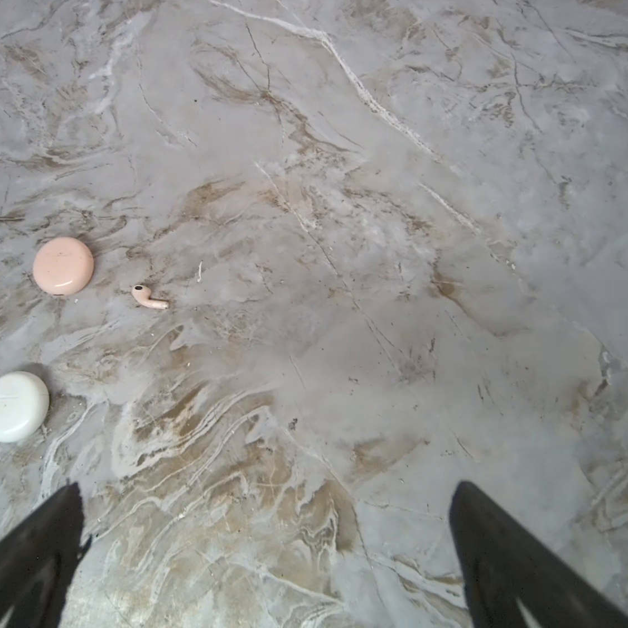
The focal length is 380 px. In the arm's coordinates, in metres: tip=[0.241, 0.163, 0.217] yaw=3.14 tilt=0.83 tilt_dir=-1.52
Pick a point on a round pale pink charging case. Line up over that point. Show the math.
Round pale pink charging case: at (64, 257)
Going straight down, the gripper lands at: (279, 461)
Offset right in the picture ≈ -0.181 m
Offset up in the picture ≈ 0.154 m
Picture right, in the arm's axes = (cos(yaw), sin(yaw)) = (cos(3.14), sin(3.14)) = (-1.000, 0.002)
Picture up, in the arm's axes = (-sin(yaw), cos(yaw)) = (-0.002, -1.000)
Move = offset right · picture right + offset up · picture up = -0.181 · (-1.000, 0.002) + 0.154 · (-0.002, -1.000) = (0.181, -0.154) m
Goal = tip + move = (0.241, 0.163) + (0.181, -0.154) = (0.422, 0.009) m
Length of the move = √(0.181² + (-0.154)²) = 0.238 m
Already lined up (within 0.02 m)? 0.238 ≥ 0.02, so no
